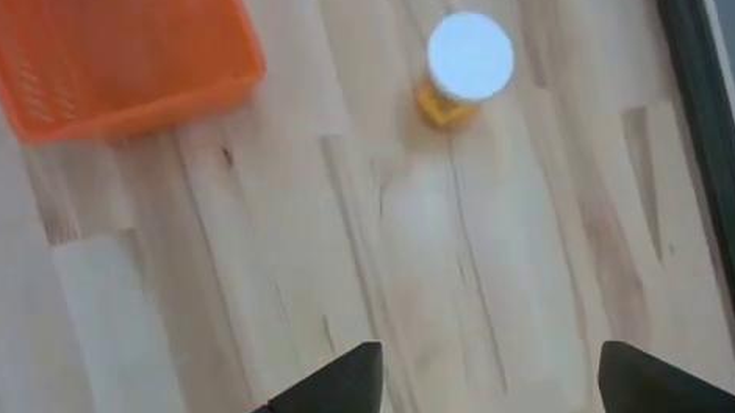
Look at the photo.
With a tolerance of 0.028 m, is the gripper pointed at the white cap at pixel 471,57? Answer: no
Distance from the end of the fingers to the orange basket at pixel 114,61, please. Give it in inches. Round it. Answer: around 11 in
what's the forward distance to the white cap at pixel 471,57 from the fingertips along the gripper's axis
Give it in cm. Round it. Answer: around 18 cm
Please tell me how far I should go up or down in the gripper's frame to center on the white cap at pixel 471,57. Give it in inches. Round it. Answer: 3 in up
